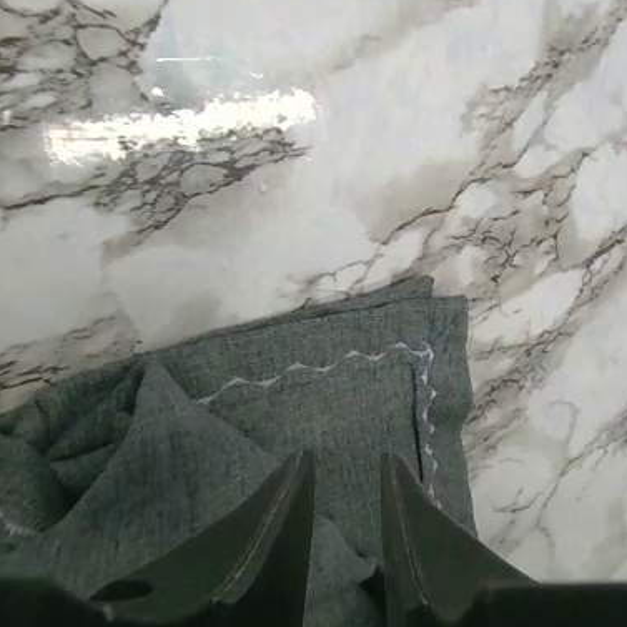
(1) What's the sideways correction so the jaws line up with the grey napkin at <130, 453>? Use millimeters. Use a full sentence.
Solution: To be in line with the grey napkin at <130, 453>, the fingertips should slide 64 mm left.
